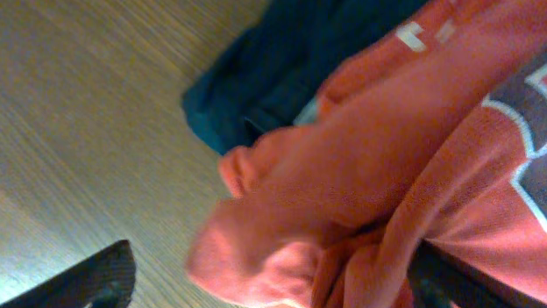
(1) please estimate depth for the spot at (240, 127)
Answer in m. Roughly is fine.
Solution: The depth is 0.19 meters.
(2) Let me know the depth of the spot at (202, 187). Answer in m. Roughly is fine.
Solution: Somewhere near 0.23 meters.
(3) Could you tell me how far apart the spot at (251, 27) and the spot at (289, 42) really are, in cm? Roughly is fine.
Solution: 3 centimeters
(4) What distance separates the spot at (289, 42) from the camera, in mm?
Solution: The spot at (289, 42) sits about 197 millimeters away.
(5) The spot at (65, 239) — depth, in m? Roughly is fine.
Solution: Roughly 0.24 meters from the viewpoint.
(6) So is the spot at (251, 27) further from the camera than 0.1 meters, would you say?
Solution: Yes.
